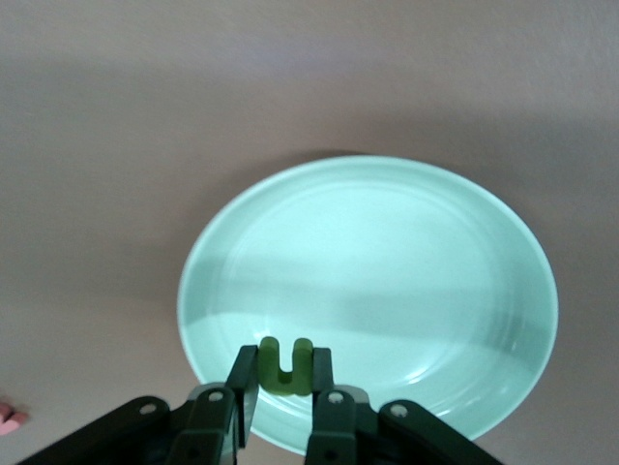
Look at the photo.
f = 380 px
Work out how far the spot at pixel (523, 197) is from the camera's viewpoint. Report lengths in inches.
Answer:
7.5 inches
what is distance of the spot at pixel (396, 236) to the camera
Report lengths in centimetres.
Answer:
19.9 centimetres
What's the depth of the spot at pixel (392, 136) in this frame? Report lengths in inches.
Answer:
7.2 inches
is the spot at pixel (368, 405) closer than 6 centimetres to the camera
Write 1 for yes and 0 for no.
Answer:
0
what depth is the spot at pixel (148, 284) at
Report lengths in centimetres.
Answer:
22.9 centimetres
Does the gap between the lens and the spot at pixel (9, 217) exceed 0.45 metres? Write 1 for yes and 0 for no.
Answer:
0
